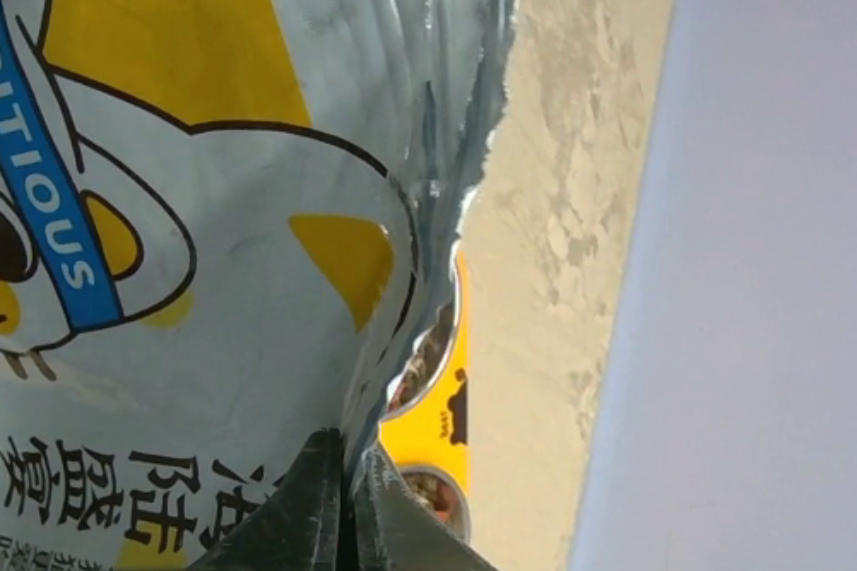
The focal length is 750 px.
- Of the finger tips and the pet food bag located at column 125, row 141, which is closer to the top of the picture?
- the pet food bag located at column 125, row 141
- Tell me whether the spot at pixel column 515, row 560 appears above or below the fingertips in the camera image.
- below
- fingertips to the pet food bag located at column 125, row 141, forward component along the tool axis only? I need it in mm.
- 40 mm
